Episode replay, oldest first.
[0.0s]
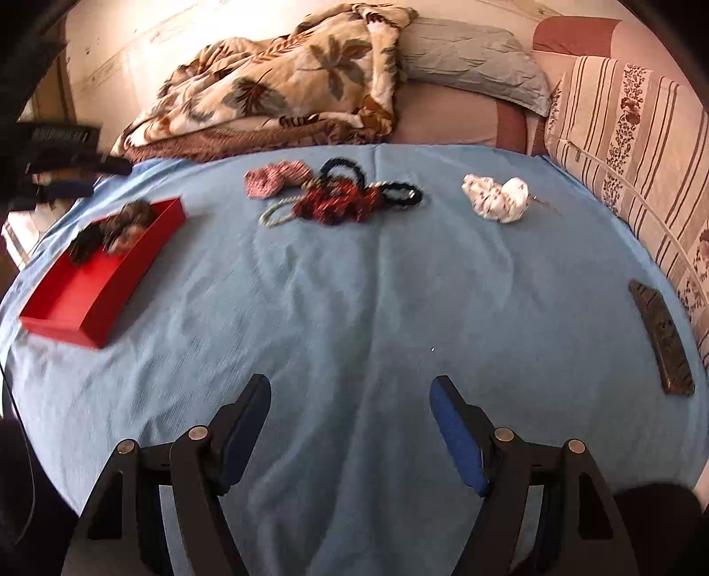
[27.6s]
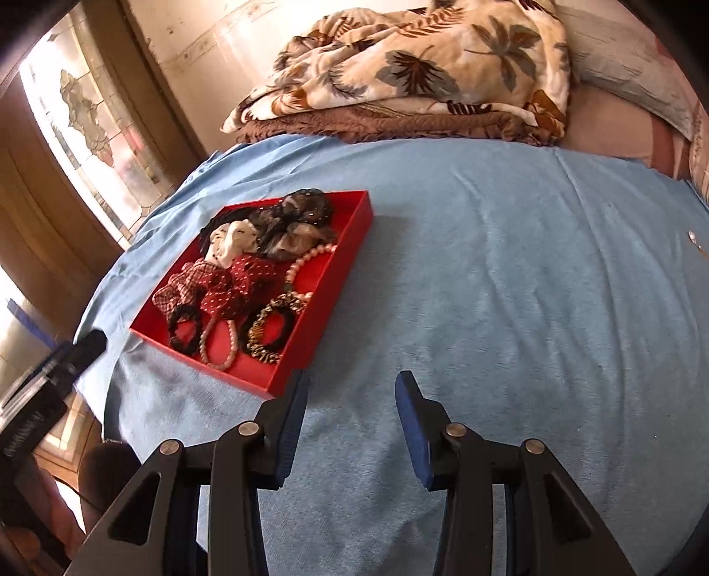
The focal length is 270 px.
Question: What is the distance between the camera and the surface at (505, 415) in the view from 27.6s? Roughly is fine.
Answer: Approximately 14 cm

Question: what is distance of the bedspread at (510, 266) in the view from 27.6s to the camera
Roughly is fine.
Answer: Approximately 21 cm

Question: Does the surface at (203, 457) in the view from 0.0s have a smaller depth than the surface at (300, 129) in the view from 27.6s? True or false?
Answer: True

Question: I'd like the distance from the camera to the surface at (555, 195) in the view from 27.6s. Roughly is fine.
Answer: Approximately 25 cm

